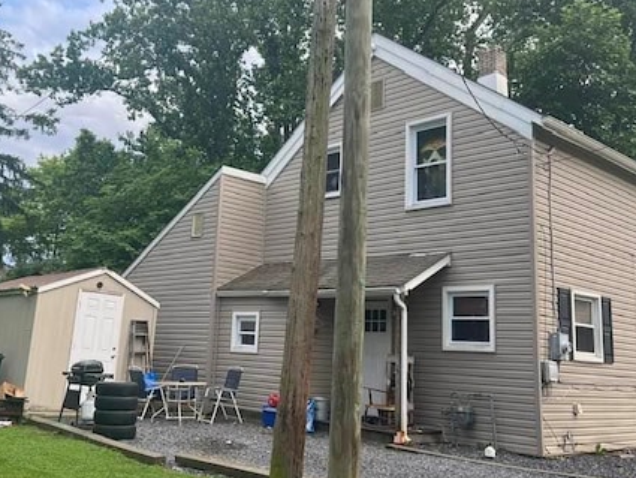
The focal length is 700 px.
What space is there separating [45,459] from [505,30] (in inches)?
816

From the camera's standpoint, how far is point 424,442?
11.5 meters

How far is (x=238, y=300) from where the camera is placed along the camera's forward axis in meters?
14.8

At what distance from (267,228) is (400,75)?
4746 mm

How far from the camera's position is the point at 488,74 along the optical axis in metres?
13.8

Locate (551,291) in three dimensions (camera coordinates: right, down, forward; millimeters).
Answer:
(3615, 798, 11343)

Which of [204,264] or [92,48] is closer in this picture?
[204,264]

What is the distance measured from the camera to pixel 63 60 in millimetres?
26637

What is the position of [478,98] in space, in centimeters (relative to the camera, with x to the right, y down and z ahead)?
(279, -248, 1242)

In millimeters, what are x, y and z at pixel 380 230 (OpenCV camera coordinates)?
(1200, -184, 13691)

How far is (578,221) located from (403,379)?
160 inches

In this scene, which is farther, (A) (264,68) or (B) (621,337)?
(A) (264,68)

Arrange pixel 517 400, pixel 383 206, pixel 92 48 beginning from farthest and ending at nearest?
pixel 92 48, pixel 383 206, pixel 517 400

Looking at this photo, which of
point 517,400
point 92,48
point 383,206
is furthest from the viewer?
point 92,48

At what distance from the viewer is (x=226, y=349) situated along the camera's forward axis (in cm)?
1485

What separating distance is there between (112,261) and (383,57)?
1297 cm

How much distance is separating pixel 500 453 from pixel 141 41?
2082 centimetres

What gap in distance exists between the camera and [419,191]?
13262mm

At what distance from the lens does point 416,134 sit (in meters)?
13.5

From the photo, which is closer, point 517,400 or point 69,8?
point 517,400

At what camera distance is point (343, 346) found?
639 centimetres

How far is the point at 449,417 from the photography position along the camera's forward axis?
460 inches

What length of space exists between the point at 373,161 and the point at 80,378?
6.82 metres
